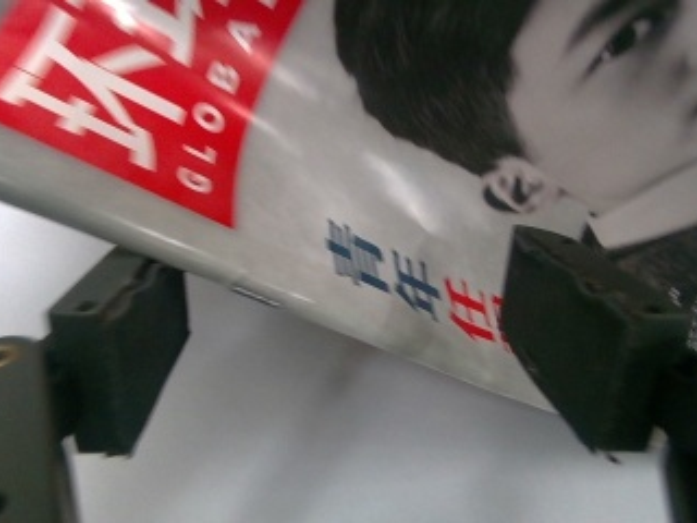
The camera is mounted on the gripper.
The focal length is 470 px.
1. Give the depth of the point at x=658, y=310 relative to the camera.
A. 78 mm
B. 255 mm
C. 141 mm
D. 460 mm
A. 78 mm
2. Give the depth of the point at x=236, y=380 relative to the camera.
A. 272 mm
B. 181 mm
B. 181 mm
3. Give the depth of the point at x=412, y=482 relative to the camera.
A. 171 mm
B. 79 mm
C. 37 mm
A. 171 mm
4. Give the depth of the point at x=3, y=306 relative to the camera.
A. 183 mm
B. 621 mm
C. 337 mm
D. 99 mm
A. 183 mm
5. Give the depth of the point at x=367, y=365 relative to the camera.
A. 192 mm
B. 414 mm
A. 192 mm
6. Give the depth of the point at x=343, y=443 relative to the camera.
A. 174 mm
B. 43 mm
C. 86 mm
A. 174 mm
